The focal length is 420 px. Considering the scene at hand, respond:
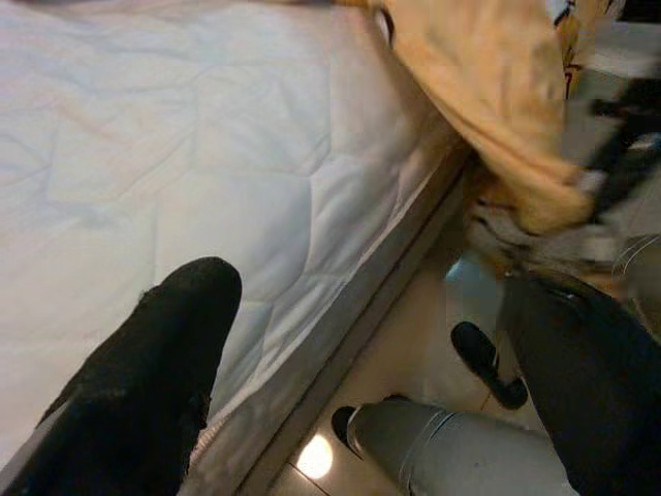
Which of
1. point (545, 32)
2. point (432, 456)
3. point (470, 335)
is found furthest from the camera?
point (470, 335)

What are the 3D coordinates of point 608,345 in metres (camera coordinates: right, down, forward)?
(0.045, 0.016, 0.069)

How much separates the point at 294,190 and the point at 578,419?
292 mm

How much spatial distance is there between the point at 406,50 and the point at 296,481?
72.7 centimetres

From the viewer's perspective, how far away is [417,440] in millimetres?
322

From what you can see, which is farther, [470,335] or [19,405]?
[470,335]

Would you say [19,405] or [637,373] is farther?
[19,405]

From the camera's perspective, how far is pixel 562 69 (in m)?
0.374

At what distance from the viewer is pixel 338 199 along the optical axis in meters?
0.362

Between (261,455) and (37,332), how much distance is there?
358 mm

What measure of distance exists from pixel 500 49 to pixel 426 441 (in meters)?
0.310

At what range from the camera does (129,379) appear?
60 millimetres

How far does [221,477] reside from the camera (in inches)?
16.69

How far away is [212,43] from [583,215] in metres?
0.340

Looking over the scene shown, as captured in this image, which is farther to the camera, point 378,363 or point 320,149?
point 378,363

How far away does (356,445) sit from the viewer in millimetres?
458

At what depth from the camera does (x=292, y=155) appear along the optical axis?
0.349m

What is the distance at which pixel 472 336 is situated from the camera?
0.808m

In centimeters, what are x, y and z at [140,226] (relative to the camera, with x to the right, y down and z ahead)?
(-14.3, -1.6, 31.3)

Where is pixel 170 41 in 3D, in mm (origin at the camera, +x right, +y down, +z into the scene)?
(-149, -189, 383)

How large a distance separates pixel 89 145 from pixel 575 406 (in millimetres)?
376

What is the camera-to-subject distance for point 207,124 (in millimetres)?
348

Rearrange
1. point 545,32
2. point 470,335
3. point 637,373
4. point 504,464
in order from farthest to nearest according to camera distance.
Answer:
point 470,335
point 545,32
point 504,464
point 637,373
